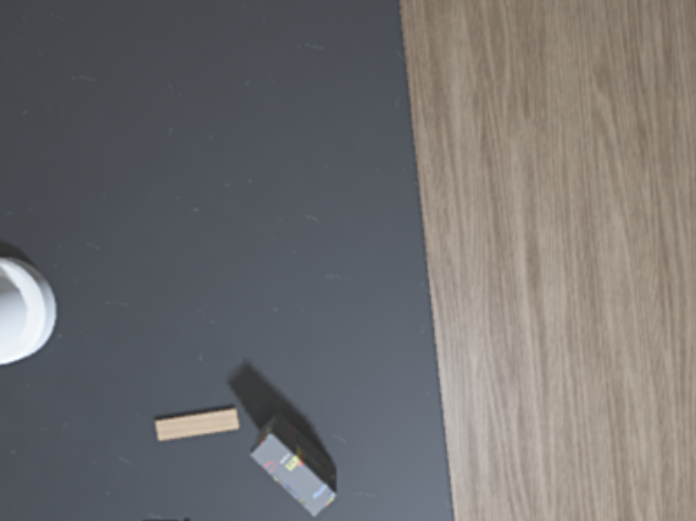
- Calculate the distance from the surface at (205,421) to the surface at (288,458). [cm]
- approx. 9 centimetres
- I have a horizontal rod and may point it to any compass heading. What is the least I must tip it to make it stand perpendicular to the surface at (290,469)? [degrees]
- approx. 89 deg
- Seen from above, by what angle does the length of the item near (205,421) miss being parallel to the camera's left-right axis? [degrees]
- approx. 9 deg
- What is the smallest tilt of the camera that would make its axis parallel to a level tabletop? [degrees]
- approx. 88 deg
